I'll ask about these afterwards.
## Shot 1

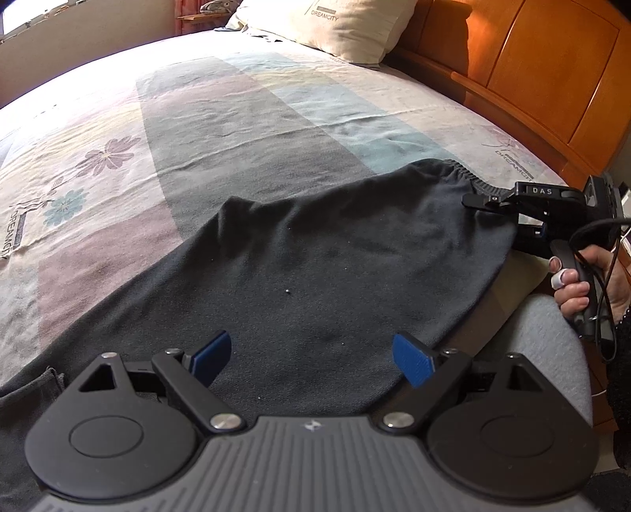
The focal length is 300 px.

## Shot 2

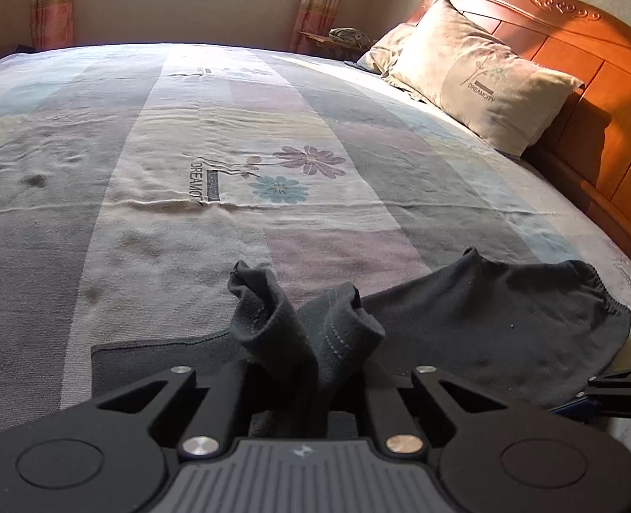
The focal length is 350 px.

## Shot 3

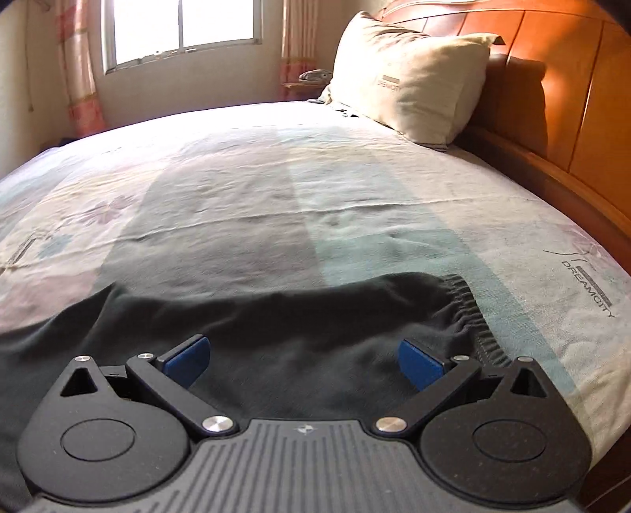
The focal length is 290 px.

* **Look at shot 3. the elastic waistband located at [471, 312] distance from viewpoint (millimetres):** 191
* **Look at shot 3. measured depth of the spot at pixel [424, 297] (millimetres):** 212
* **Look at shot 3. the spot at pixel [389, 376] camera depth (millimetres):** 174
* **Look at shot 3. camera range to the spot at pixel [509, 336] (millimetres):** 196
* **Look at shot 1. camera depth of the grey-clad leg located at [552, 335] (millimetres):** 217
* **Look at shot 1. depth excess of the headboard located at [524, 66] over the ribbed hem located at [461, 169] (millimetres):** 99
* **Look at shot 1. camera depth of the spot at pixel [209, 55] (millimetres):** 682
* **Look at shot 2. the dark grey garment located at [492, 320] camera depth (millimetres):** 318
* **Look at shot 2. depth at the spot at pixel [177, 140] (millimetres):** 458
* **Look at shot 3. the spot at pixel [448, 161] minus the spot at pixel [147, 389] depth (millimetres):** 490
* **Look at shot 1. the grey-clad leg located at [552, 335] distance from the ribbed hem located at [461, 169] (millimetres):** 242
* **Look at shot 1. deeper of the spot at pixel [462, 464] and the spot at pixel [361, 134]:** spot at pixel [361, 134]
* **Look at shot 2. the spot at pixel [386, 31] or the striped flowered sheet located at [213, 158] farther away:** spot at pixel [386, 31]
